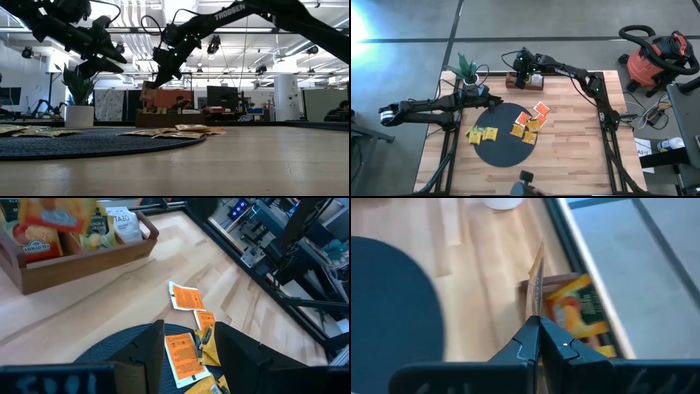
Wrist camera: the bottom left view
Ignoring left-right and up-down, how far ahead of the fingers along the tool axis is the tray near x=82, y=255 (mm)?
157 millimeters
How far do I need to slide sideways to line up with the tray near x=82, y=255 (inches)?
5.7 inches left
